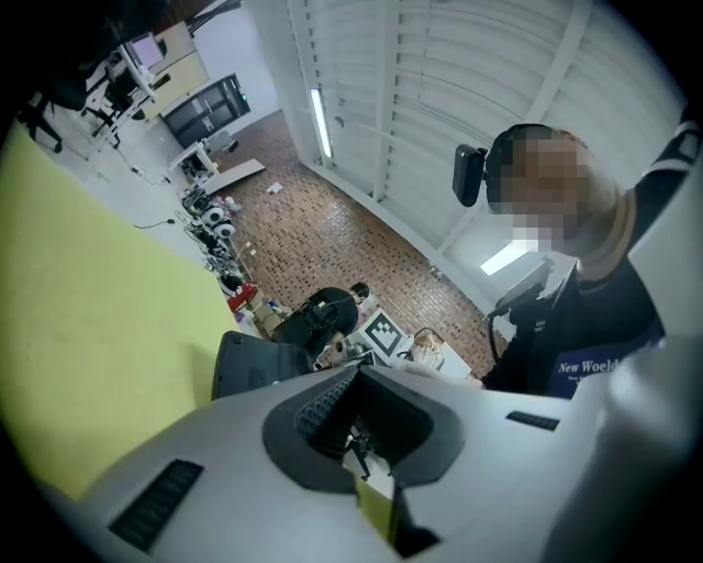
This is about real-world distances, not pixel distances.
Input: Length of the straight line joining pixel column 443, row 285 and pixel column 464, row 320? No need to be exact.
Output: 0.6 metres.
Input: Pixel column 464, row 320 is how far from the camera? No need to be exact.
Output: 2.2 metres.
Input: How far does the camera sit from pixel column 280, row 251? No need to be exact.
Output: 2.7 metres.
